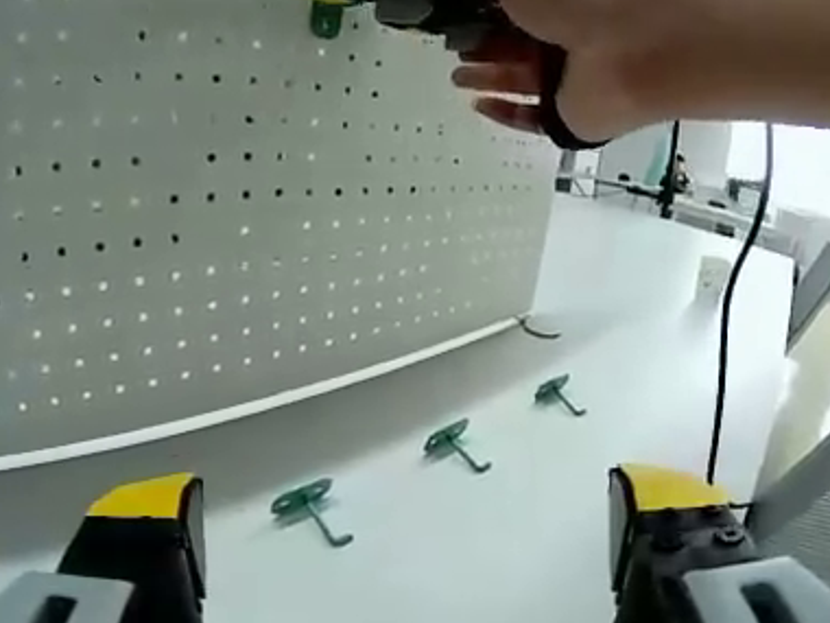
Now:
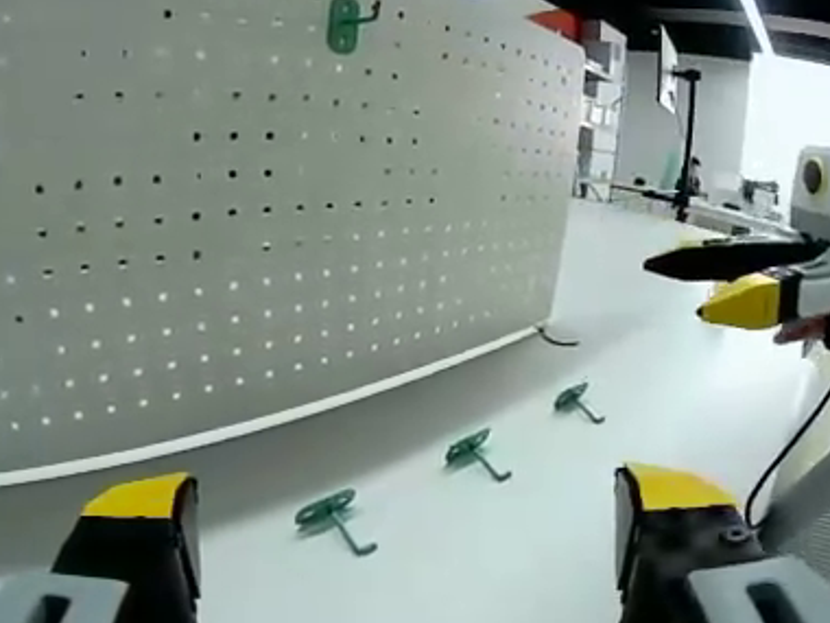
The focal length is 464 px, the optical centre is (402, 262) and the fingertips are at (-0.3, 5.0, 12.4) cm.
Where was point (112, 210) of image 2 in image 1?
[91, 193]
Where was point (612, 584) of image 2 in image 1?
[606, 585]
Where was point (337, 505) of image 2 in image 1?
[312, 495]
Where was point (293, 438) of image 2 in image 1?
[270, 426]
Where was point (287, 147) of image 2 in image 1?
[268, 131]
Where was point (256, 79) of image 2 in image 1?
[238, 63]
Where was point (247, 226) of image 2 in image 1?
[227, 210]
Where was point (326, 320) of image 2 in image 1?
[304, 307]
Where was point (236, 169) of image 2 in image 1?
[216, 152]
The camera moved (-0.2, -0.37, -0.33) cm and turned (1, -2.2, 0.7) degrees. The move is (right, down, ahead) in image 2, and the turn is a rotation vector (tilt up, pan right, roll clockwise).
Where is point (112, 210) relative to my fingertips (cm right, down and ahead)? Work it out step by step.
In image 1: (91, 193)
Lens distortion: too large to triangulate
Depth by eye ≈ 24.1 cm
Right of the camera ≈ -17.7 cm
Down from the camera ≈ -3.1 cm
Offset = (right, down, depth) - fingertips = (-17.7, -3.1, 24.1) - (-0.3, 5.0, 12.4) = (-17.4, -8.1, 11.7) cm
Is that point where the fingertips would close? no
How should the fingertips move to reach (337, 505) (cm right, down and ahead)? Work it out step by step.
In image 1: (312, 495)
Lens distortion: too large to triangulate
Depth by eye ≈ 26.9 cm
Right of the camera ≈ -4.3 cm
Down from the camera ≈ 15.7 cm
Offset = (right, down, depth) - fingertips = (-4.3, 15.7, 26.9) - (-0.3, 5.0, 12.4) = (-4.0, 10.7, 14.5) cm
Is that point where the fingertips would close? no
